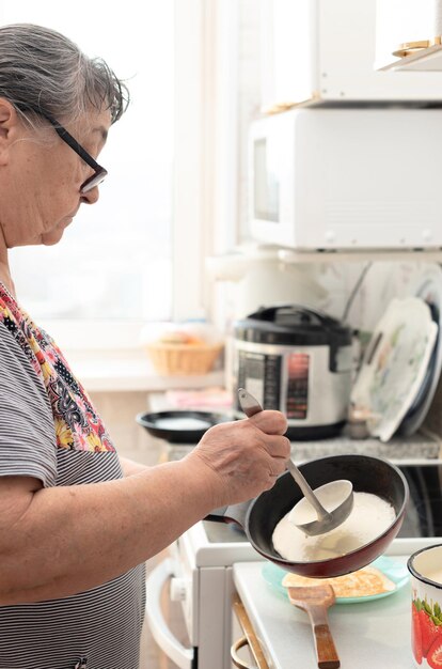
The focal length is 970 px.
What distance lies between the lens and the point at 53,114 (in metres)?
1.05

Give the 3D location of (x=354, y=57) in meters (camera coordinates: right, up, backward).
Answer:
(0.24, 0.49, -1.73)

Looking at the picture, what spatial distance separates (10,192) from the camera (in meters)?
1.05

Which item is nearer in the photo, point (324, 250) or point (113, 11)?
point (324, 250)

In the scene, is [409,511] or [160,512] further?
[409,511]

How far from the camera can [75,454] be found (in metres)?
1.11

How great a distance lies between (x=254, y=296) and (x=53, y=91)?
1.51 metres

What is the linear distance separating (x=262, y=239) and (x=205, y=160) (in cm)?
106

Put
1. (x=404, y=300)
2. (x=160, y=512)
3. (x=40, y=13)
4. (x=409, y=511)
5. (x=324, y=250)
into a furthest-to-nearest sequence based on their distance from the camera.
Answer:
(x=40, y=13)
(x=404, y=300)
(x=324, y=250)
(x=409, y=511)
(x=160, y=512)

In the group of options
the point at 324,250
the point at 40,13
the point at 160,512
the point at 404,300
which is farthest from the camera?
the point at 40,13

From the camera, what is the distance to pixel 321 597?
1.26 metres

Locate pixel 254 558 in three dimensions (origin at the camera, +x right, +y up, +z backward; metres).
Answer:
(0.05, -0.34, -1.47)

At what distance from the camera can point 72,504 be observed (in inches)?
37.6

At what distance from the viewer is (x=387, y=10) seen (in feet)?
3.76

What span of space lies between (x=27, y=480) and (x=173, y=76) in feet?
8.00

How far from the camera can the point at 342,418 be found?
2299 mm

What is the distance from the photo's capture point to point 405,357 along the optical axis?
2.23 m

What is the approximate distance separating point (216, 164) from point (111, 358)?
73 centimetres

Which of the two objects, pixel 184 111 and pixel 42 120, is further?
pixel 184 111

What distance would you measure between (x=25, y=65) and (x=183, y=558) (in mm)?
1017

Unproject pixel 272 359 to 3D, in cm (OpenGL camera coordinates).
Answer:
(12, -6, -223)

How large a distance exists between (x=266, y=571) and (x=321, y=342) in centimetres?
91

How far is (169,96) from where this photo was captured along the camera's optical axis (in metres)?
3.20
